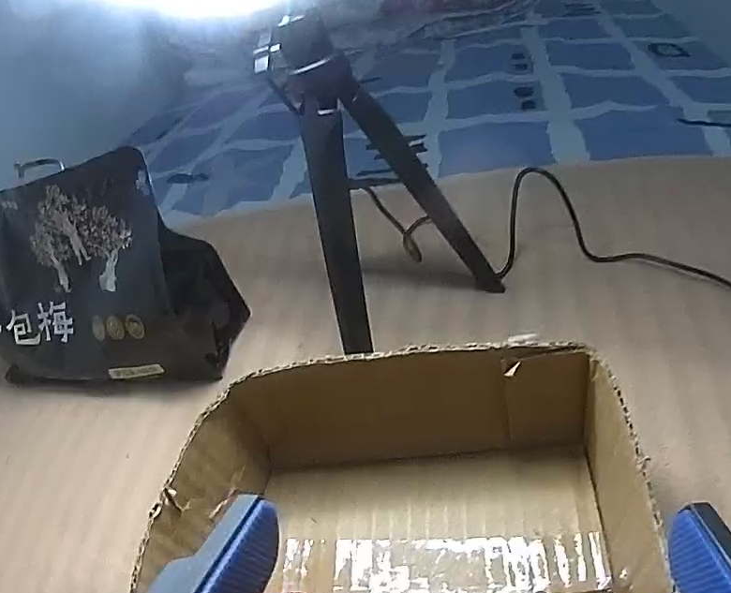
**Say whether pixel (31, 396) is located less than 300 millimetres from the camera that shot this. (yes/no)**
no

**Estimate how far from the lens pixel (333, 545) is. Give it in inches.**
9.2 inches

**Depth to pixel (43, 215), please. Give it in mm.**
327 millimetres

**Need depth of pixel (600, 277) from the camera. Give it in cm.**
34.2 centimetres

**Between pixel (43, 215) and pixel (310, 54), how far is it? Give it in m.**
0.199 metres

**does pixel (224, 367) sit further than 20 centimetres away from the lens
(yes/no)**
yes

